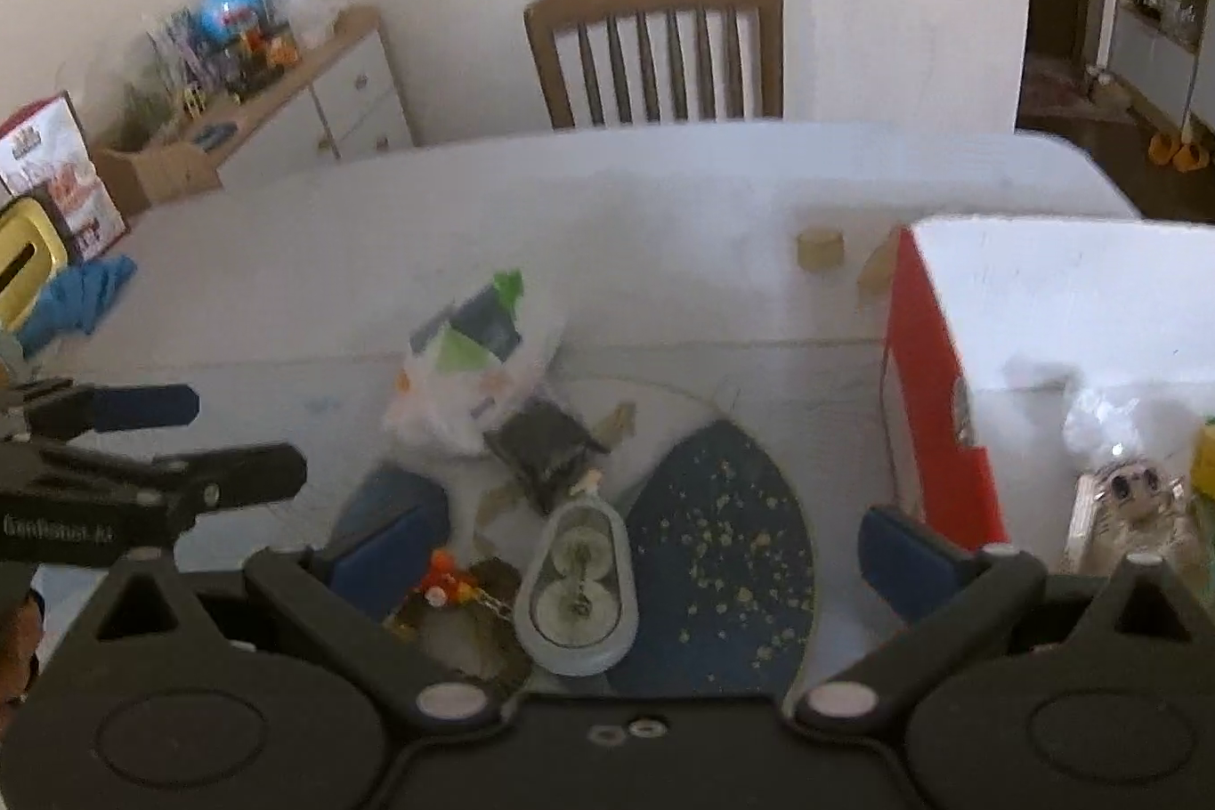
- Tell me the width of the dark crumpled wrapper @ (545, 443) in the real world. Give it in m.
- 0.043 m.
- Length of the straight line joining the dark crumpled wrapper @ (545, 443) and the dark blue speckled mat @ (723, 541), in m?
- 0.098 m.
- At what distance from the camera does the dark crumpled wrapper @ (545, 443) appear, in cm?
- 32.1 cm.
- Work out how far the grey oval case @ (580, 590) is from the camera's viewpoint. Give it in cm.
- 26.8 cm.
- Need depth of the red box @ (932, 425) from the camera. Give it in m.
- 0.236 m.
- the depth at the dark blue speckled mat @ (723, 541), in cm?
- 29.9 cm.
